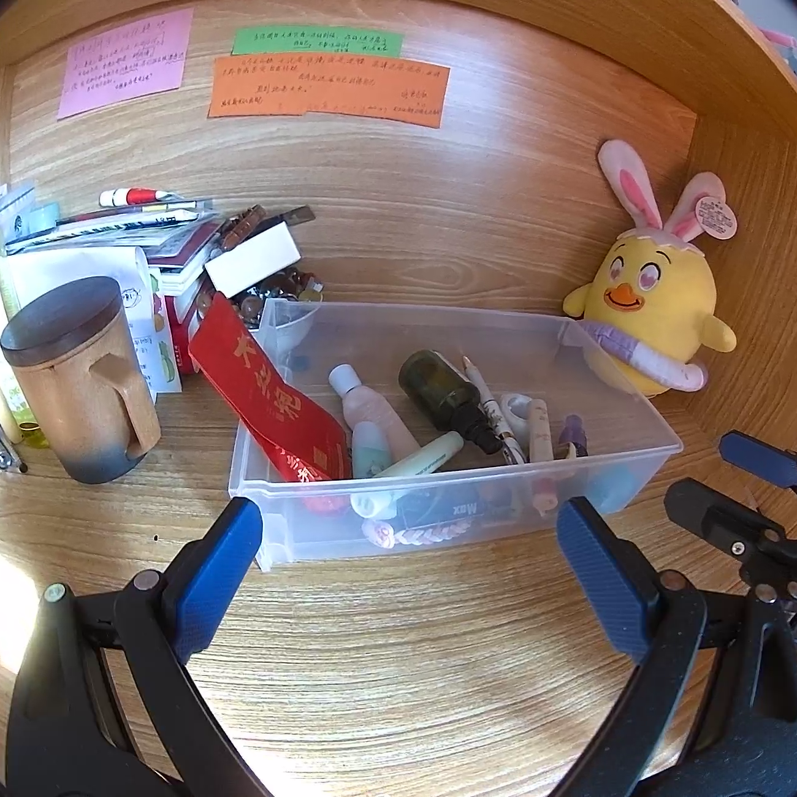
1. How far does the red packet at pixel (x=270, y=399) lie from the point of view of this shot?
178 millimetres
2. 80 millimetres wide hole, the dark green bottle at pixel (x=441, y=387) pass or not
yes
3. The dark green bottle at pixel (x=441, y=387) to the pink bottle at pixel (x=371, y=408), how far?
51 millimetres
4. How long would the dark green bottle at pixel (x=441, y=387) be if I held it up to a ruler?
93 millimetres
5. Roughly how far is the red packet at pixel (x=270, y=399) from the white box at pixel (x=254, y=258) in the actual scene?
141 millimetres
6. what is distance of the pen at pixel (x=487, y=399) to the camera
271 millimetres
